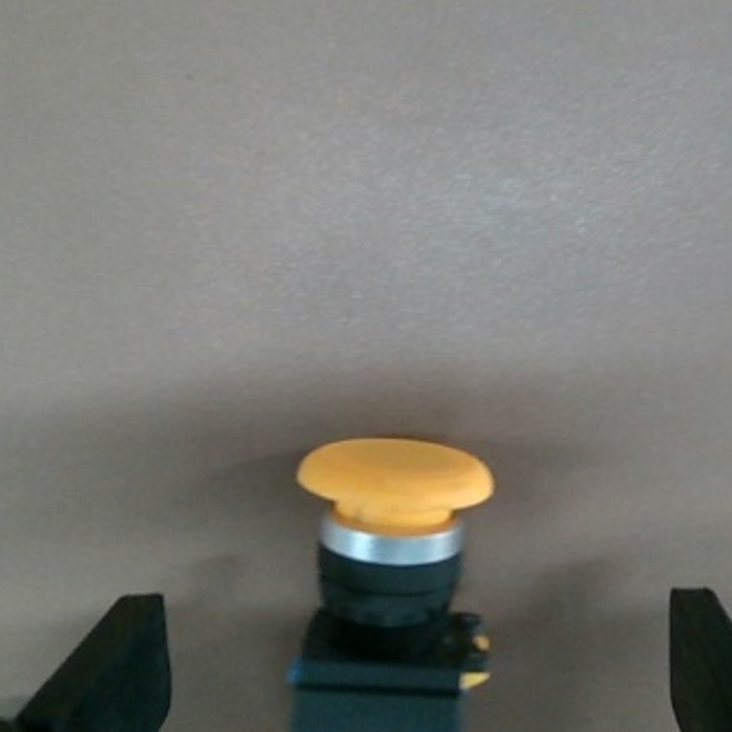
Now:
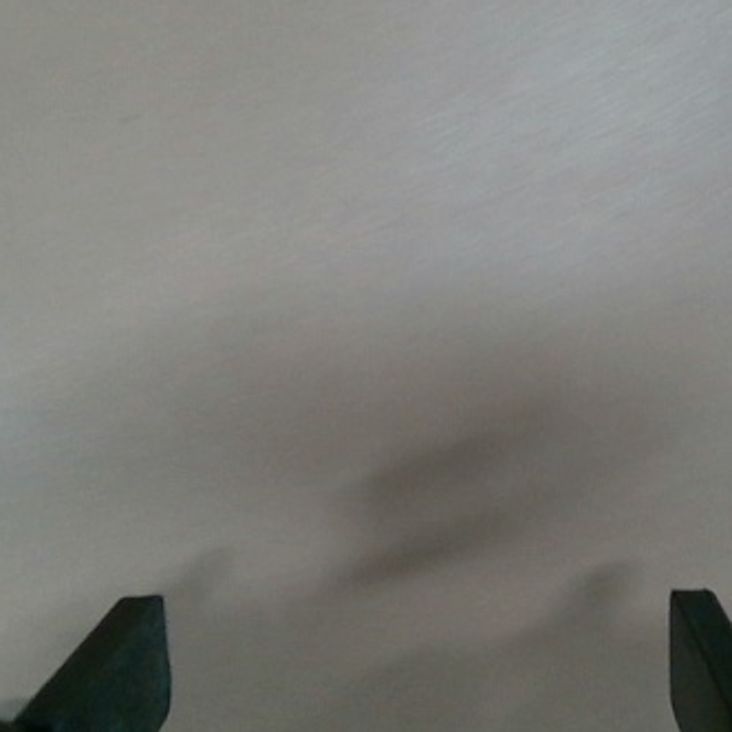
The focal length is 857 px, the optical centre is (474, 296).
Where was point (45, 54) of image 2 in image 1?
out of view
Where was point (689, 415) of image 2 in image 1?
out of view
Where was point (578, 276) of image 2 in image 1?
out of view
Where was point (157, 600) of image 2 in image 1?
on the gripper
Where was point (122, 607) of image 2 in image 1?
on the gripper
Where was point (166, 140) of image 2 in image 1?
out of view
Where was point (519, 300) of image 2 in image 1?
out of view
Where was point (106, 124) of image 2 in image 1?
out of view
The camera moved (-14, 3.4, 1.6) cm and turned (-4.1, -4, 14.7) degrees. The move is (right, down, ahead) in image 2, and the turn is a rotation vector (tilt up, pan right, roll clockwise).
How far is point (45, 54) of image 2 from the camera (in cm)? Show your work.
Match in image 1: out of view, so can't triangulate
Estimated depth ≈ 17.4 cm
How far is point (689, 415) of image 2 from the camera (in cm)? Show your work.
Match in image 1: out of view, so can't triangulate
Estimated depth ≈ 17.7 cm
